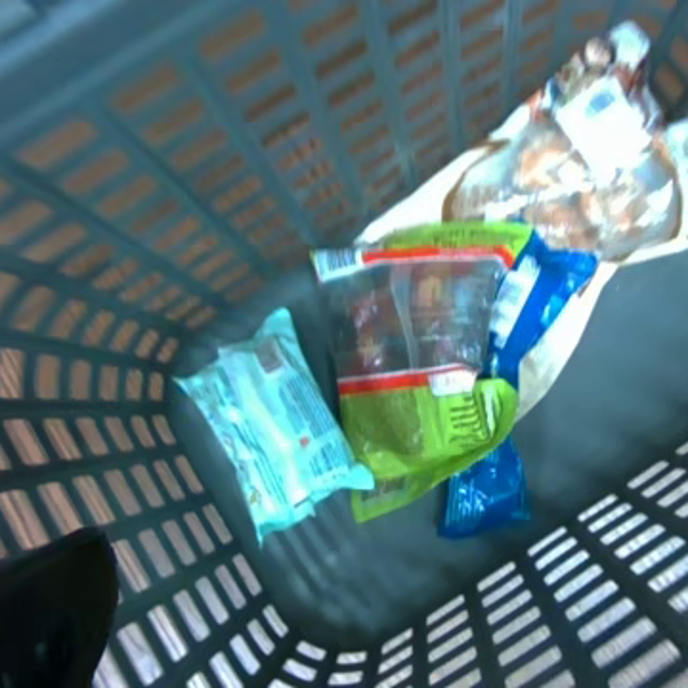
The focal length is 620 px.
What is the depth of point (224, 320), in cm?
40.9
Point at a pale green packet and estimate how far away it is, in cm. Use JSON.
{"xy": [255, 392], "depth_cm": 38.0}
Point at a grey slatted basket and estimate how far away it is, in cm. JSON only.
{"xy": [81, 192], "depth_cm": 24.5}
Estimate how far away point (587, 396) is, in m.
0.405
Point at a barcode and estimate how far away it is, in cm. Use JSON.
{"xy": [337, 260], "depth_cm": 39.1}
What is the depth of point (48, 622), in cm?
7.9
